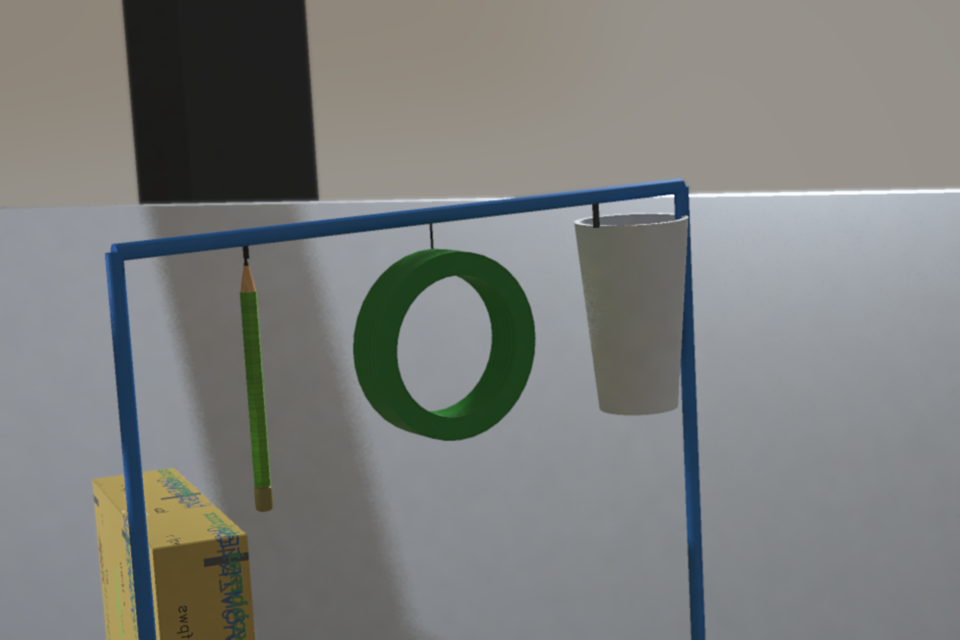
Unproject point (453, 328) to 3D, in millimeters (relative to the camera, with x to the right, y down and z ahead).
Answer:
(-23, 7, 1613)

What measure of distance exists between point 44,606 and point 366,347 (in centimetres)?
99.6

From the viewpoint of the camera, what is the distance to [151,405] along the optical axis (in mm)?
1746

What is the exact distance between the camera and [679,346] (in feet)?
3.51

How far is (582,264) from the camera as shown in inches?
41.89

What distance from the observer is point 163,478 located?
118.9 centimetres

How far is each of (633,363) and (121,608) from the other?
1.183 ft

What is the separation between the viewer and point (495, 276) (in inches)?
38.63

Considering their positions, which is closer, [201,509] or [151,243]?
[151,243]

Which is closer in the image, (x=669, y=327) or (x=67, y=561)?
(x=669, y=327)

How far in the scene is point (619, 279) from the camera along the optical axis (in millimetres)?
1045

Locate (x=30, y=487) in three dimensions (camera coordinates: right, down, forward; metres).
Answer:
(-0.446, 0.166, 1.816)

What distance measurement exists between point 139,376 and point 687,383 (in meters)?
0.80

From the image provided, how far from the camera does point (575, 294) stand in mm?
1564

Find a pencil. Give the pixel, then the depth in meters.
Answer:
[255, 392], 0.932 meters

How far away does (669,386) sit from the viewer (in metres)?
1.07

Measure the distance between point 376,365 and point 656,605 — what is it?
707 mm

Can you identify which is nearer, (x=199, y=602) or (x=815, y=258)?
(x=199, y=602)
